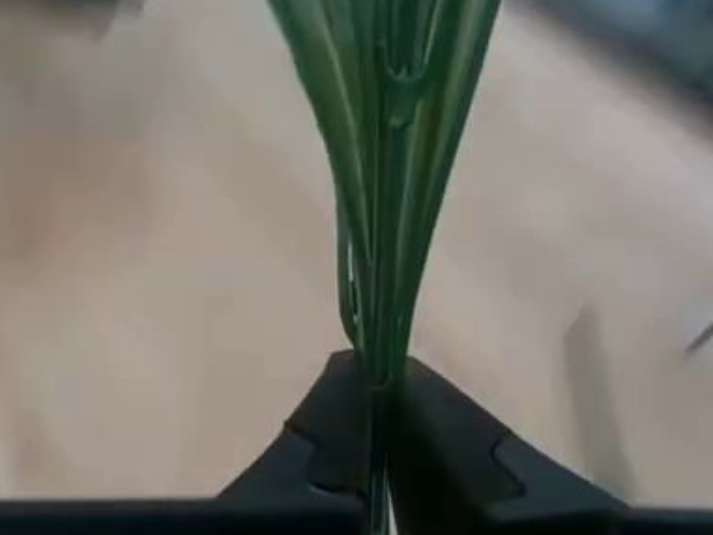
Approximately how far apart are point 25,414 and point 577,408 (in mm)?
246

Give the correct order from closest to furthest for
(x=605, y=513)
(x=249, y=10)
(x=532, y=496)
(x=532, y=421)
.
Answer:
(x=605, y=513) → (x=532, y=496) → (x=532, y=421) → (x=249, y=10)

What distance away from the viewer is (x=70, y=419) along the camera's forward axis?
24.7 centimetres

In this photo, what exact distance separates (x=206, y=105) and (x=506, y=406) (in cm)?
25.3

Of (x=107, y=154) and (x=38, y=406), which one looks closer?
(x=38, y=406)

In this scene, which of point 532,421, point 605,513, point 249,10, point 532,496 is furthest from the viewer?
point 249,10

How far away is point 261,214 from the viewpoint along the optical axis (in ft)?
1.092

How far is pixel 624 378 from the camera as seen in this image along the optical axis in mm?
304

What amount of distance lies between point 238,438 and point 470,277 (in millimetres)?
149

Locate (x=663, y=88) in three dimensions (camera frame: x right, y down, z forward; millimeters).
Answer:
(231, -135, 466)

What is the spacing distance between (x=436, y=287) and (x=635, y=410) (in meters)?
0.111

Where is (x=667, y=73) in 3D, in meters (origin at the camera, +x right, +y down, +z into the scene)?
(0.240, -0.150, 0.479)

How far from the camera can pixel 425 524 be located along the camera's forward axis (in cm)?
7.6

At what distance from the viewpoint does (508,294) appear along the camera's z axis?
1.066ft

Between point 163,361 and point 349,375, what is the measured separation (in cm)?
19.9

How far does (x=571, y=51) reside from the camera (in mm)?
481

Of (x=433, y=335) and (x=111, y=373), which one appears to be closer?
(x=111, y=373)

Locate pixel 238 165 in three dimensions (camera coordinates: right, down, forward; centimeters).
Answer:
(-7.0, -6.0, 35.2)

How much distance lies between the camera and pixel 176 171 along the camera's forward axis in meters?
0.342

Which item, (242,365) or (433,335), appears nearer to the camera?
(242,365)

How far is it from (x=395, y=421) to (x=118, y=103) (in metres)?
0.344

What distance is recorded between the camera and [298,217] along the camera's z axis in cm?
33.5

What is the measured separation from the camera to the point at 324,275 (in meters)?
0.314
